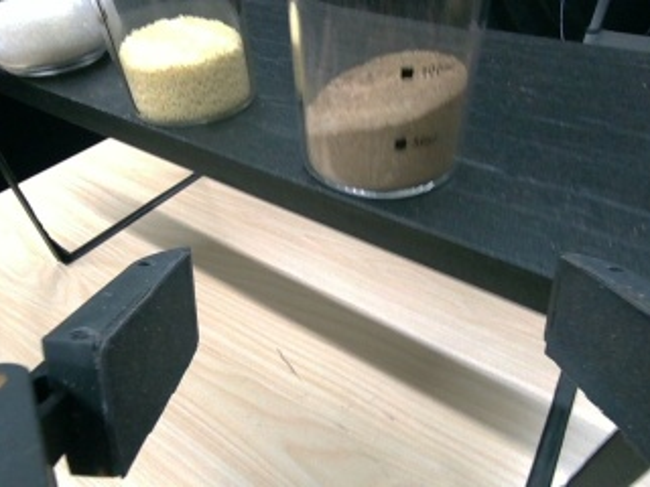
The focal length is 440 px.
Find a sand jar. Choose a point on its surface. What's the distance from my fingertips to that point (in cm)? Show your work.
Where the fingertips would meet: at (365, 268), depth ≈ 11.2 cm
Sand jar: at (386, 53), depth ≈ 11.9 cm
Forward = object depth − fingertip depth = 11.9 − 11.2 = 0.7 cm
Right of the fingertips ≈ 0.6 cm
Down from the fingertips ≈ -5.8 cm
Total distance = √(forward² + right² + down²) = √(0.7² + 0.6² + (-5.8)²) = 5.9 cm
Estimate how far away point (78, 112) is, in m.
0.228
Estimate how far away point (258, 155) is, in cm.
17.2
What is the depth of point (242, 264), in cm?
43.9
